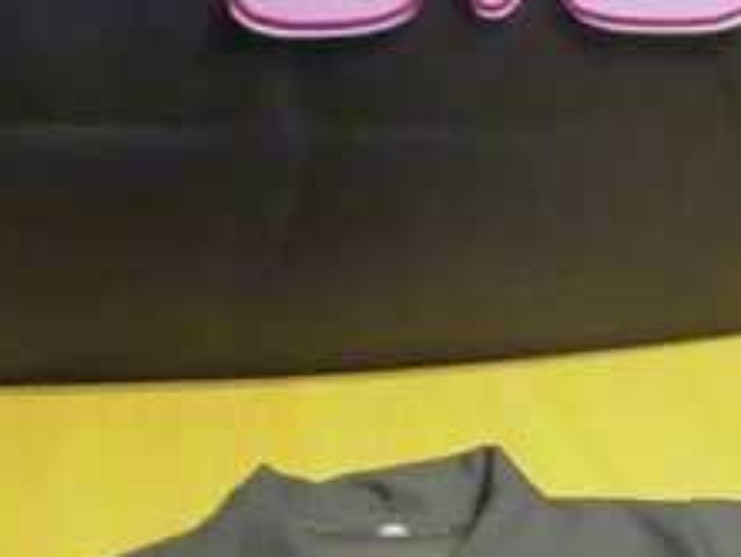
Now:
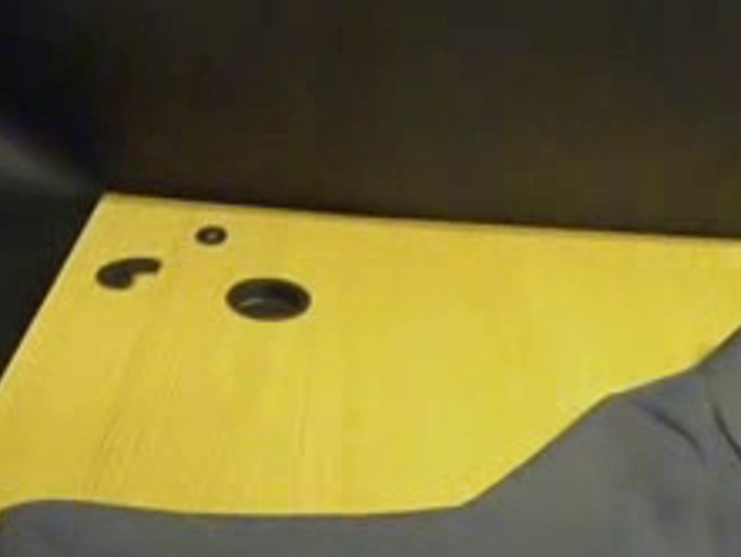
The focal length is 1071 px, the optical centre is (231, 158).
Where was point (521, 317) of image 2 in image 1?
[41, 483]
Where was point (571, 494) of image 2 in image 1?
out of view
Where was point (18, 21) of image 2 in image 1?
out of view
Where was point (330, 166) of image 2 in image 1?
out of view
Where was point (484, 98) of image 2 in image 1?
out of view
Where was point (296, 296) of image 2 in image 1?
out of view
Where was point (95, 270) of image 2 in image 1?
out of view
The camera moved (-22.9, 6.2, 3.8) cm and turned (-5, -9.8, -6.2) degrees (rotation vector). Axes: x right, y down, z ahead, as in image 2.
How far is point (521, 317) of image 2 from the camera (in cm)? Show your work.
In image 1: (41, 483)
Lens distortion: too large to triangulate
Depth by eye: about 68.8 cm
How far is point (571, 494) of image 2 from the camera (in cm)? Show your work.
In image 1: out of view, so can't triangulate
Depth by eye: about 50.8 cm
